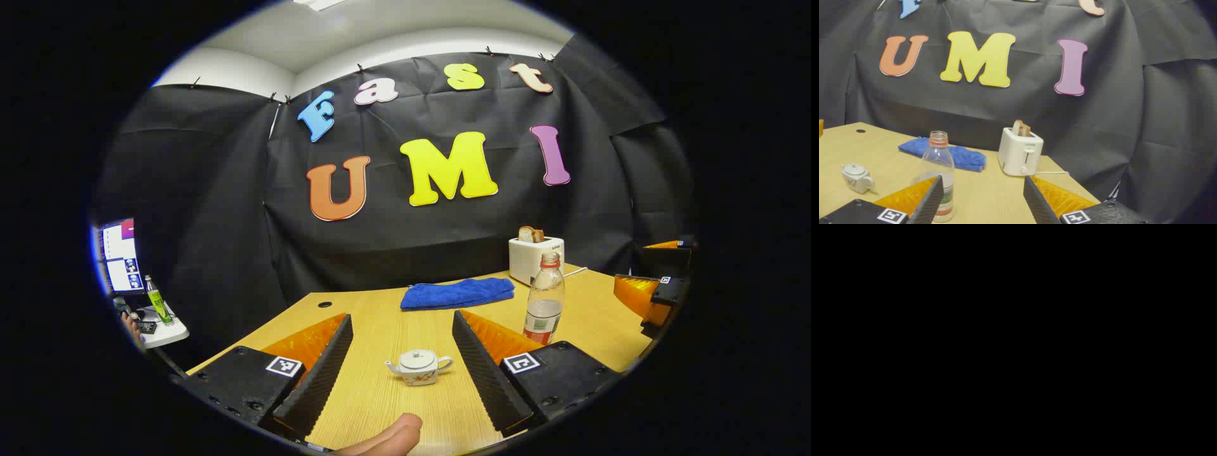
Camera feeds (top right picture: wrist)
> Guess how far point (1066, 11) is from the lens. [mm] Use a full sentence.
The camera is separated from point (1066, 11) by 719 millimeters.
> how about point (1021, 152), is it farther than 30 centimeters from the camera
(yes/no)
yes
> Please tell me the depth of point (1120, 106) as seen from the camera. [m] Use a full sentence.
The estimated depth of point (1120, 106) from the camera is 0.695 meters.
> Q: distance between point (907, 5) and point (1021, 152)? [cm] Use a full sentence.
Point (907, 5) and point (1021, 152) are 136.4 centimeters apart.
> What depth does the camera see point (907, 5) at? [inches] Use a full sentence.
Point (907, 5) sits 30.0 inches from the camera.
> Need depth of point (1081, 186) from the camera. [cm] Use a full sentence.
Along the camera's viewing axis, point (1081, 186) is 49.0 centimeters out.
